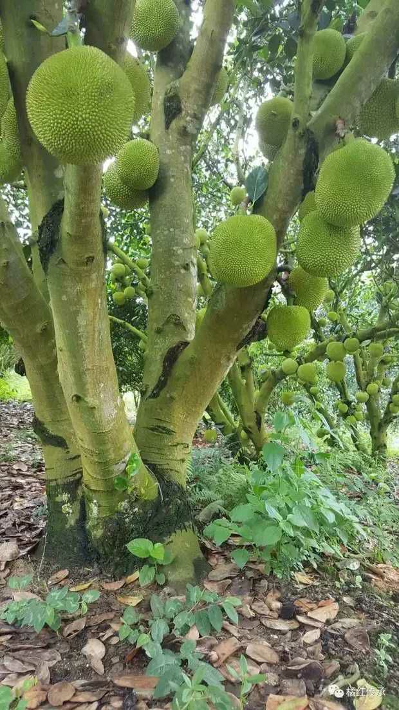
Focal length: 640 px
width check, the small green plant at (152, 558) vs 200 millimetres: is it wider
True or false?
false
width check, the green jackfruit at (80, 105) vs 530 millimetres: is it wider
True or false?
false
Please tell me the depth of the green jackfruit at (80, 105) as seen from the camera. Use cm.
around 139.3 centimetres
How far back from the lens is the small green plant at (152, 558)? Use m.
around 2.135 metres
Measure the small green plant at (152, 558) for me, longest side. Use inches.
around 6.2 inches
